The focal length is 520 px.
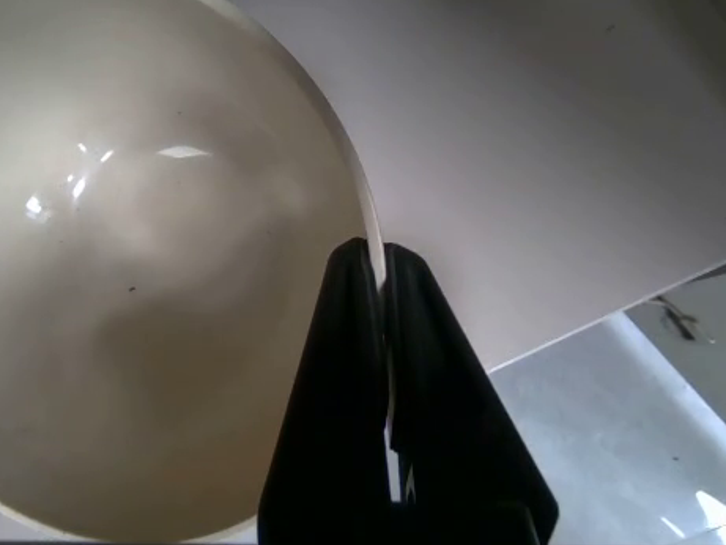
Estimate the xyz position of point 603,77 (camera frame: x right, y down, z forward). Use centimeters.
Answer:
(8.1, -6.6, 17.8)

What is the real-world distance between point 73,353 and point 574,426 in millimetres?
502

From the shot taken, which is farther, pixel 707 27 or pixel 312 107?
pixel 707 27

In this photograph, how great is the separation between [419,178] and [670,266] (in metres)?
0.087

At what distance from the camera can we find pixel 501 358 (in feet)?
0.586

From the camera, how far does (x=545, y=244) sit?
0.586 feet

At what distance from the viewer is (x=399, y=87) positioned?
199 millimetres

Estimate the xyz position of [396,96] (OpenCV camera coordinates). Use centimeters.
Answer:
(1.2, -6.7, 19.9)

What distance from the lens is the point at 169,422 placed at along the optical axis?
160 millimetres

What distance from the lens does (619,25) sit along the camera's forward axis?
0.178m

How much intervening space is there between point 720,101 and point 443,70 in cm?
9.0

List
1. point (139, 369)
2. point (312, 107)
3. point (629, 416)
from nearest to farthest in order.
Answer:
point (312, 107)
point (139, 369)
point (629, 416)

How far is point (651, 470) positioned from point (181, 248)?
521 mm

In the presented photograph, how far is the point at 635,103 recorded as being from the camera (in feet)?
0.574

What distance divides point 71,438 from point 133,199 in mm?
78

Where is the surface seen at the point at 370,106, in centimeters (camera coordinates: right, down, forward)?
(0.3, -6.5, 20.2)

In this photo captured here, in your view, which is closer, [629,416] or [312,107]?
[312,107]

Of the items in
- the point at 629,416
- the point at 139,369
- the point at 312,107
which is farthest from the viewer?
the point at 629,416

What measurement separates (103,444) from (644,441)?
0.520 meters

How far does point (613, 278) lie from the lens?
172 mm

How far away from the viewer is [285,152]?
0.148m

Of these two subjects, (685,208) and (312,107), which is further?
(685,208)

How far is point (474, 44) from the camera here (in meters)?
0.192
